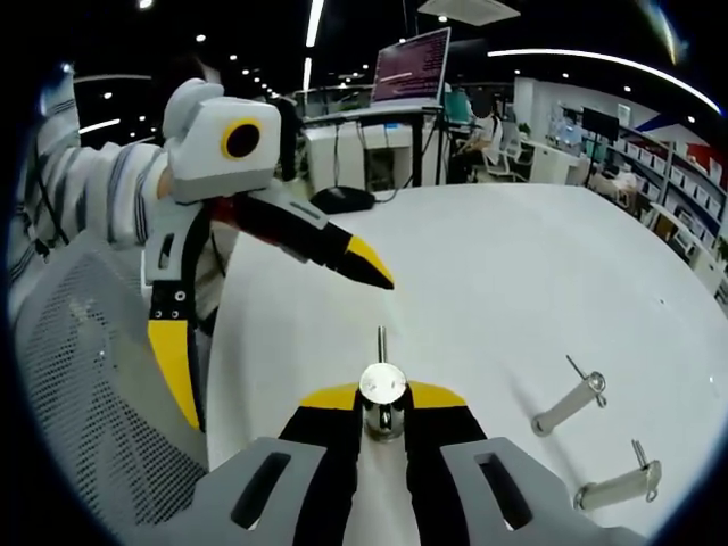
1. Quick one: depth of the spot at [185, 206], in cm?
About 10.9 cm.
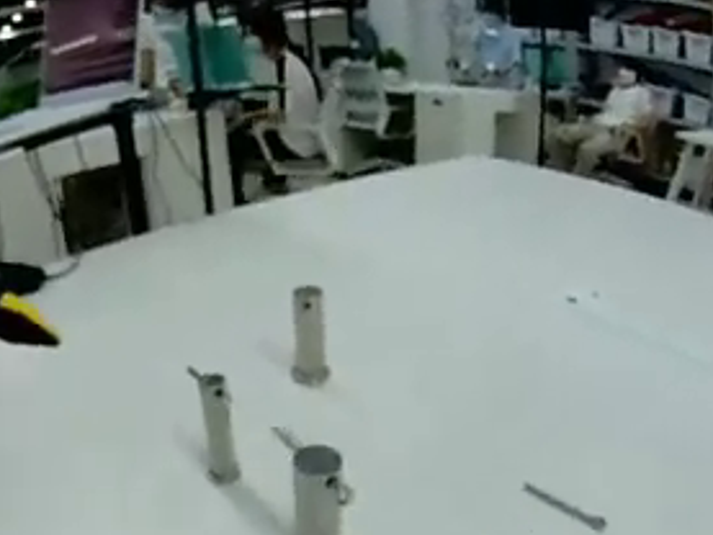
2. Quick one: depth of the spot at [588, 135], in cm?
About 403.7 cm.
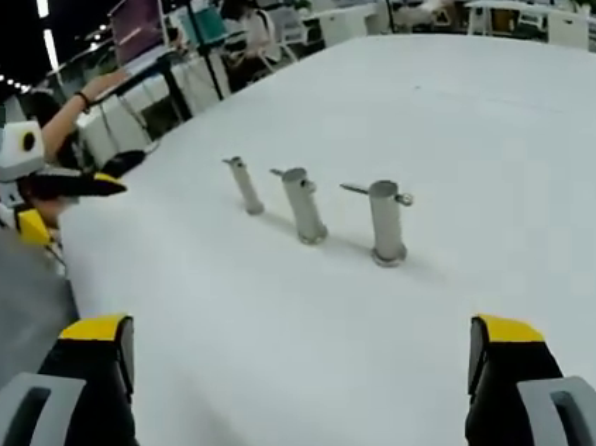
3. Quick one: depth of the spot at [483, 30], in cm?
About 249.8 cm.
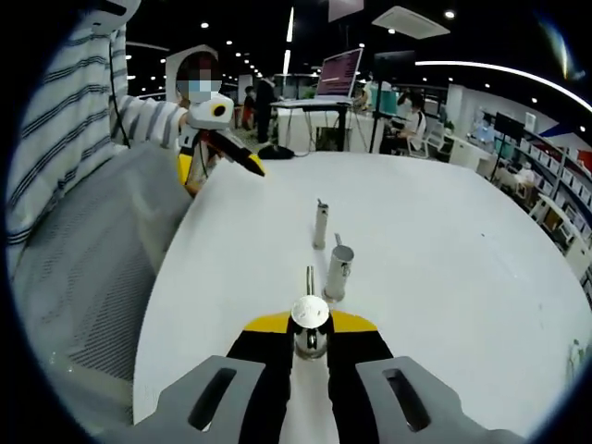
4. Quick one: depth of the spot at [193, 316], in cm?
About 16.7 cm.
